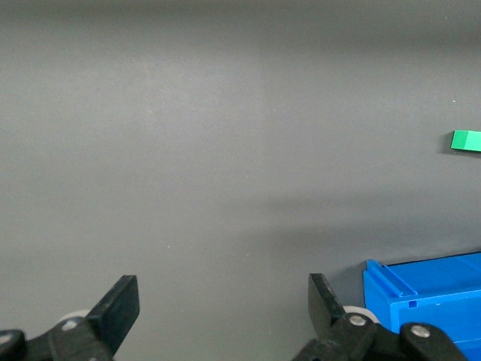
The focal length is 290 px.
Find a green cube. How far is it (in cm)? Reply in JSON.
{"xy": [466, 141], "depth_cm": 53.7}
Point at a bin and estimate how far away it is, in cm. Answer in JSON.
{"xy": [428, 294], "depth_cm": 46.1}
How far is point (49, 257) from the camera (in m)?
0.59
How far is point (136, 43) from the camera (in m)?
0.52
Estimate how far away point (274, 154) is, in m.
0.56
